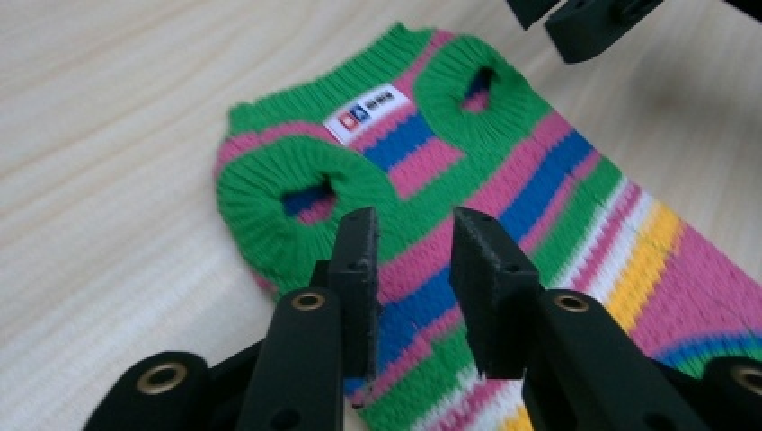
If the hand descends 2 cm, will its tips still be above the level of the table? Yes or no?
Yes.
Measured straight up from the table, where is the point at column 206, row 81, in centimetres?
0.0
